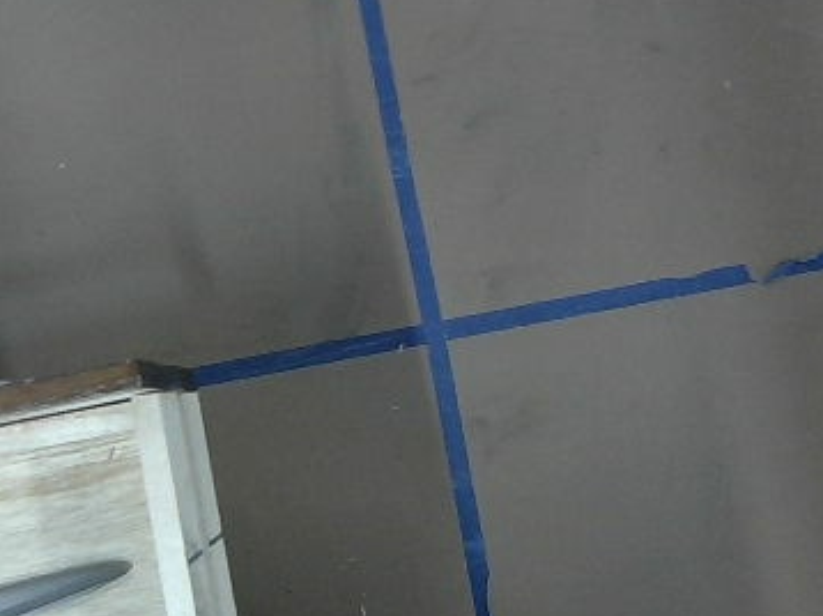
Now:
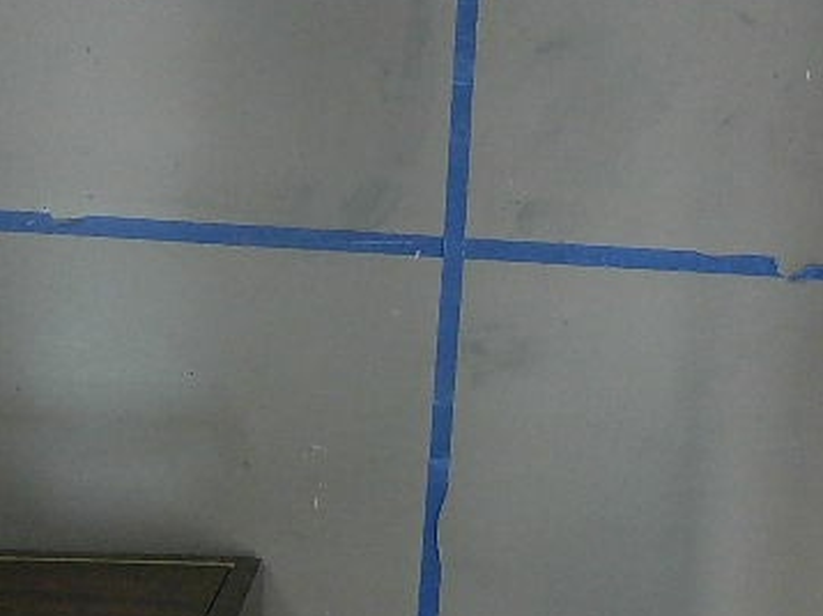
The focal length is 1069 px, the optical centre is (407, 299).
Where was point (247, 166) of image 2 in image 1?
[217, 305]
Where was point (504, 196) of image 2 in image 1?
[470, 271]
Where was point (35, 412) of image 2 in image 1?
hidden
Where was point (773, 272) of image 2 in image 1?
[746, 279]
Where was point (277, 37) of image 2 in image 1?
[216, 177]
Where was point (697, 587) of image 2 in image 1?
[756, 603]
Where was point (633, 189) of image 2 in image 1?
[590, 234]
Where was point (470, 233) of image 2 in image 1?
[446, 314]
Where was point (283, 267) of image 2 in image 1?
[276, 393]
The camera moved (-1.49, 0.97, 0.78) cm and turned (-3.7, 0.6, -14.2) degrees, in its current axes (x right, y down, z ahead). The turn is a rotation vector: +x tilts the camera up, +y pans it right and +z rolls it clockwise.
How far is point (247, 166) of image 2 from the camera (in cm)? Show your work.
Match in image 1: (217, 305)
Lens distortion: small
With the camera's turn undone = (217, 305) rotated by (3.7, -0.6, 14.2) degrees = (218, 188)
Shift in x = 218 - 247 = -29 px
Pixels from centre = 218 - 407 = -189 px
Depth = (focal length * move right - pixels from centre * move ahead) / shift = (1069 * (-1.49) - (-189) * 0.78) / (-29) = (-1592.81 - (-147.42)) / (-29) = -1445.39 / (-29) = 49.8 cm
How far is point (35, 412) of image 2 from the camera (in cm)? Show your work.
Match in image 1: hidden, so can't triangulate
Estimated depth ≈ 51.1 cm
